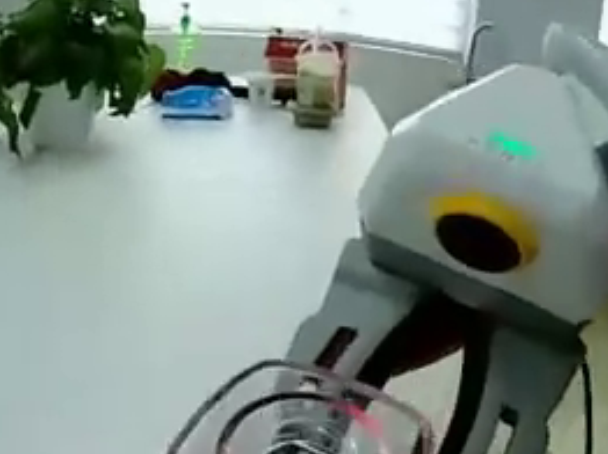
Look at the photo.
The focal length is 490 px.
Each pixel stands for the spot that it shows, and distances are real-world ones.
Based on this photo, what's the distance between the spot at (219, 128) and the spot at (258, 5)?
=> Around 140.5cm.
is the camera less than 40cm away from the spot at (68, 422)
=> Yes.
Out of the spot at (219, 128) and the spot at (258, 5), which is closer in?
=> The spot at (219, 128).
From this vantage point, how far off is the spot at (138, 223)?
=> Around 52.1cm.
The spot at (1, 93) from the spot at (68, 422), distance?
=> Around 61.2cm.
